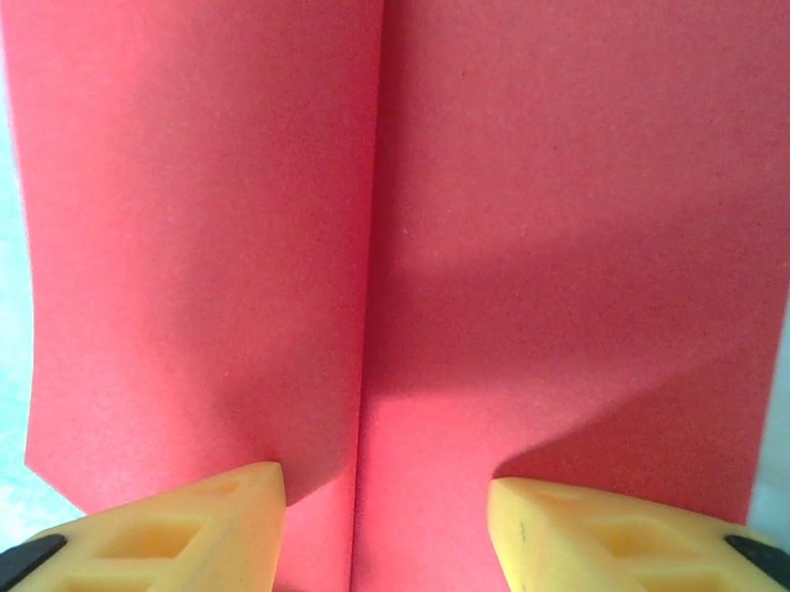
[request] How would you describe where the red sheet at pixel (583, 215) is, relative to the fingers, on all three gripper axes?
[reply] Move the gripper 23 millimetres right, 56 millimetres up and 9 millimetres back.
